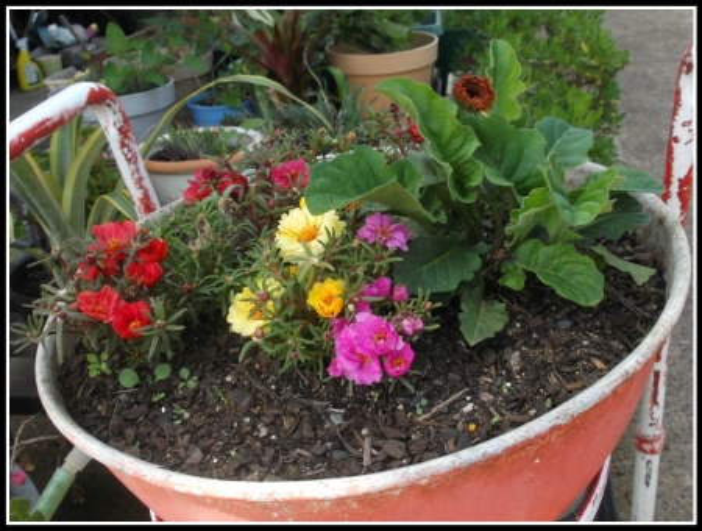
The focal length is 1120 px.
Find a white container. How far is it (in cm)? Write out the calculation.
Pixel: (142, 108)
Edges: (85, 122), (175, 97)
Span in the image = √((175 - 85)² + (122 - 97)²) = 93 px
Actual span ≈ 18.6 cm
Depth = focal length × actual span / span in the image = 1120 × 18.6 / 93 = 224.0 cm
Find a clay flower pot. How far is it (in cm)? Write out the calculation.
Pixel: (187, 169)
Edges: (153, 185), (261, 135)
Span in the image = √((261 - 153)² + (185 - 135)²) = 119 px
Actual span ≈ 19.1 cm
Depth = focal length × actual span / span in the image = 1120 × 19.1 / 119 = 179.8 cm
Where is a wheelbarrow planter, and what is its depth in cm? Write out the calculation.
Pixel: (414, 488)
Edges: (63, 431), (629, 422)
Span in the image = √((629 - 63)² + (431 - 422)²) = 566 px
Actual span ≈ 50.3 cm
Depth = focal length × actual span / span in the image = 1120 × 50.3 / 566 = 99.5 cm
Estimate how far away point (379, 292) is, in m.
1.076
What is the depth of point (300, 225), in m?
1.097
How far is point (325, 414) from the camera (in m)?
1.076
